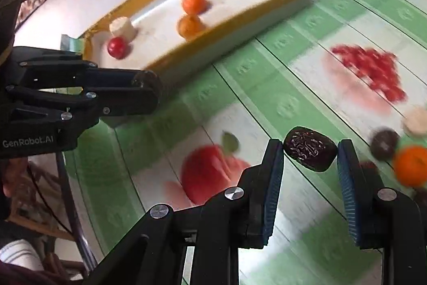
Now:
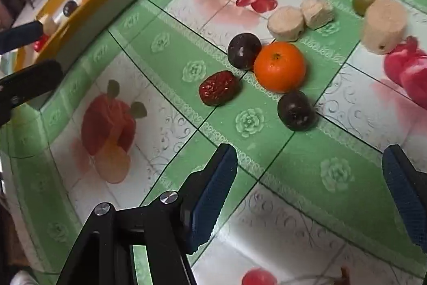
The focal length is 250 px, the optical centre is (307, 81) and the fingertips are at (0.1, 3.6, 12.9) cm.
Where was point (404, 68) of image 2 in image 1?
out of view
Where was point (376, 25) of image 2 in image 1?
out of view
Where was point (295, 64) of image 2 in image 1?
out of view
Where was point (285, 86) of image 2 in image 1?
[415, 183]
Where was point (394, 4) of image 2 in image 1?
out of view
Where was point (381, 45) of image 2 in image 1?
out of view
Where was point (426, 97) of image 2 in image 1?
out of view
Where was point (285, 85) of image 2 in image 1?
[415, 183]
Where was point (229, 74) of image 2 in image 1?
[372, 165]
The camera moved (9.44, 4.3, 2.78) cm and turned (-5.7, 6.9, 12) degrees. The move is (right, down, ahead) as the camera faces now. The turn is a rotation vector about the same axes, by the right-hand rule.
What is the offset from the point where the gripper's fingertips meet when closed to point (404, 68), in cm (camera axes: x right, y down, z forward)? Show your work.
In image 1: out of view, so can't triangulate
Depth ~ 18.3 cm
Right of the camera ~ 7.6 cm
Down from the camera ~ -1.0 cm
Offset = (right, down, depth) - fingertips = (7.6, -1.0, 18.3) - (0.1, 3.6, 12.9) = (7.5, -4.6, 5.4) cm
Would closing now pinch that exact spot? no
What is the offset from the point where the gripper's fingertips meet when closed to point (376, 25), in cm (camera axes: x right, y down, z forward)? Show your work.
In image 1: out of view, so can't triangulate
Depth ~ 17.2 cm
Right of the camera ~ 5.0 cm
Down from the camera ~ -4.1 cm
Offset = (right, down, depth) - fingertips = (5.0, -4.1, 17.2) - (0.1, 3.6, 12.9) = (4.9, -7.7, 4.3) cm
Would closing now pinch that exact spot? no
